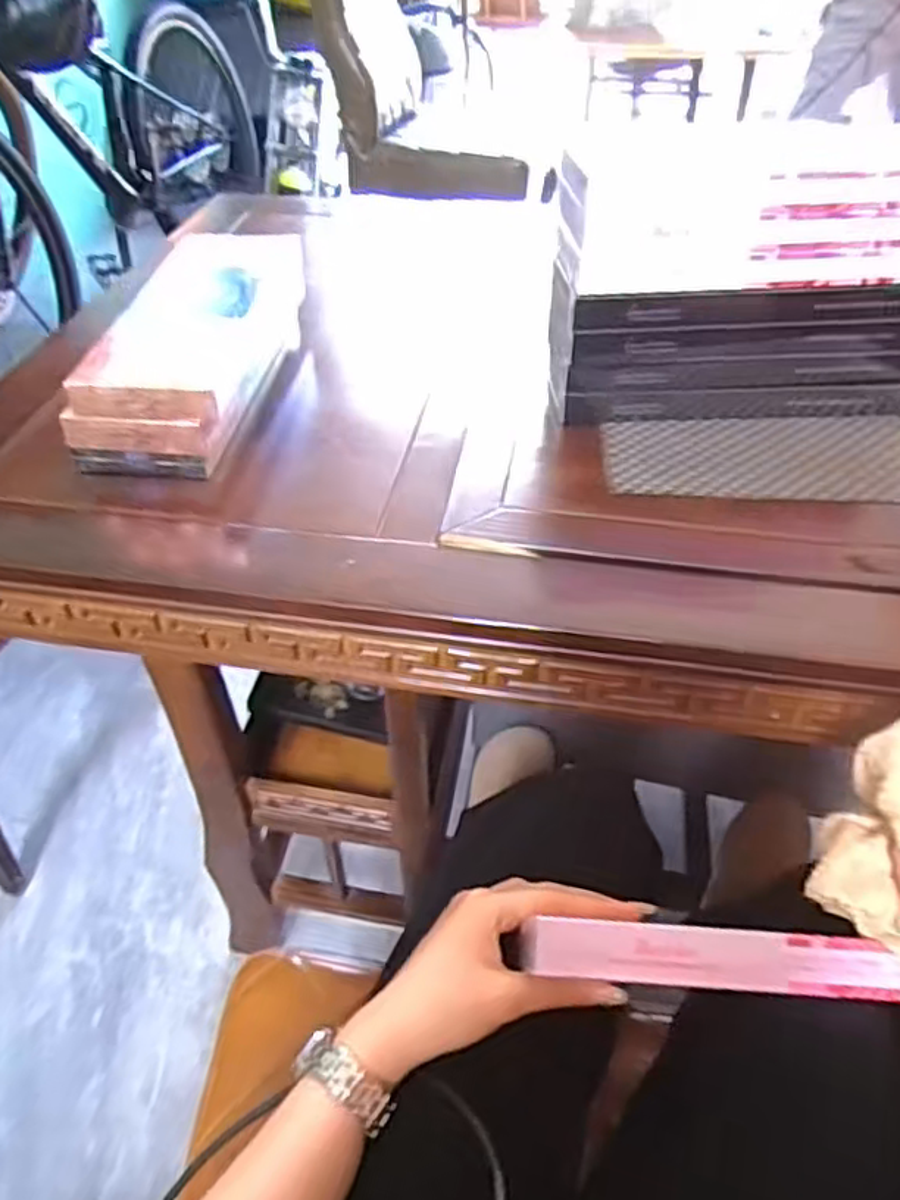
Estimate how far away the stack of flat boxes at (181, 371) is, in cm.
69.3
